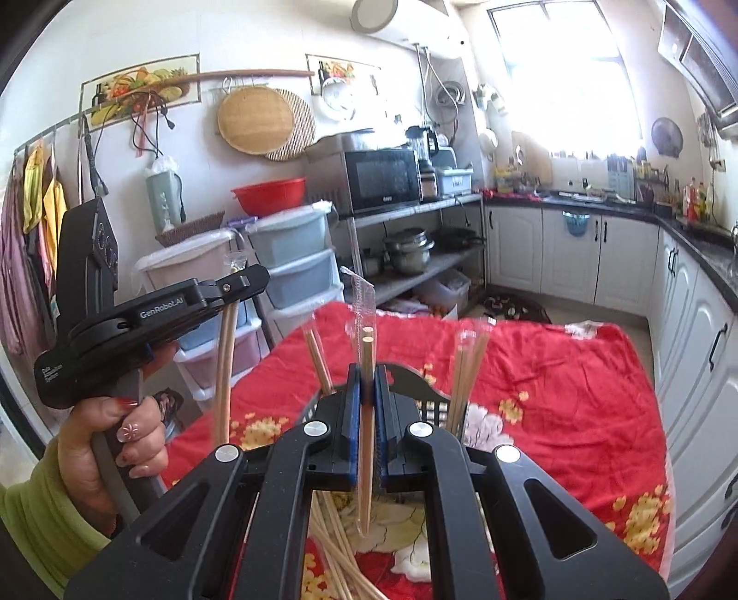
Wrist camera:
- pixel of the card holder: not in this picture
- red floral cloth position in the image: <554, 369>
